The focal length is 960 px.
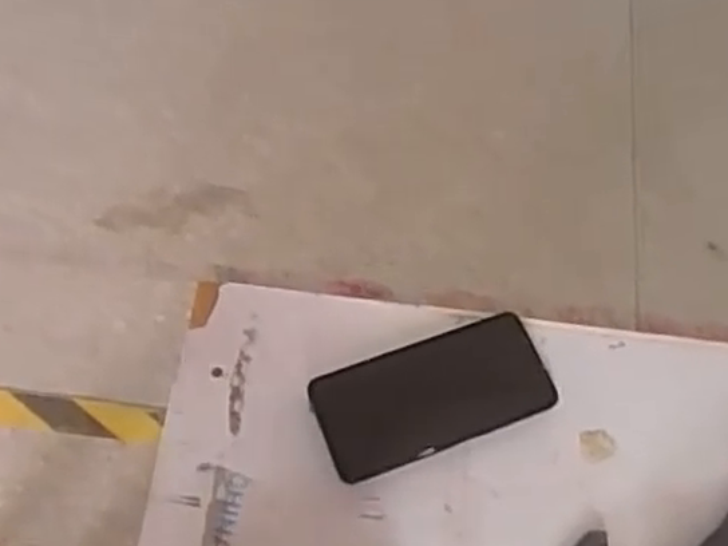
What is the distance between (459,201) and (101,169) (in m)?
0.645

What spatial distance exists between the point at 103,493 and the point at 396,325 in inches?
33.68

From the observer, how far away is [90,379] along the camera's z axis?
159.5cm

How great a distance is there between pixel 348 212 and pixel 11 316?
59.5 cm

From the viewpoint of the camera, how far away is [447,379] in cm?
67.4

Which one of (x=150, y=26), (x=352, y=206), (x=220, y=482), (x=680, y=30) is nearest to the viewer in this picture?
(x=220, y=482)

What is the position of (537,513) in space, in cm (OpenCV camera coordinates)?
(11.9, 16.4, 65.5)

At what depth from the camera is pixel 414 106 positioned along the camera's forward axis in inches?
72.38

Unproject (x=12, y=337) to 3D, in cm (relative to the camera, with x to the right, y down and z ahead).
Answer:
(-58.7, 10.8, 160.2)

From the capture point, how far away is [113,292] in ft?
5.250

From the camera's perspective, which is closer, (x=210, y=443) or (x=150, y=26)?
(x=210, y=443)

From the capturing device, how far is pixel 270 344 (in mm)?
695

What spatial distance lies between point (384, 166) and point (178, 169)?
1.206ft

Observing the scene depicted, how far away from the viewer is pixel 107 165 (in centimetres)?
172.2

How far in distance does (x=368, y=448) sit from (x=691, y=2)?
1906mm

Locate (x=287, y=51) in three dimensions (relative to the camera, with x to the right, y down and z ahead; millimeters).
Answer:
(-153, -440, 1902)

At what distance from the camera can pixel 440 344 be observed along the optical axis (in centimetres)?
69.0

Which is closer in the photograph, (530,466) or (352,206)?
(530,466)

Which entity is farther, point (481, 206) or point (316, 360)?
point (481, 206)

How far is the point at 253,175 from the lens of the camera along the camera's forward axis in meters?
1.698

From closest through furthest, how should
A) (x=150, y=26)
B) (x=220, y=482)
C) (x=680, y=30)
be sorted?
(x=220, y=482), (x=150, y=26), (x=680, y=30)

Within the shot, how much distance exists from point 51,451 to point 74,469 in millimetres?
52

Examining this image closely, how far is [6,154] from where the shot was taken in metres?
1.768
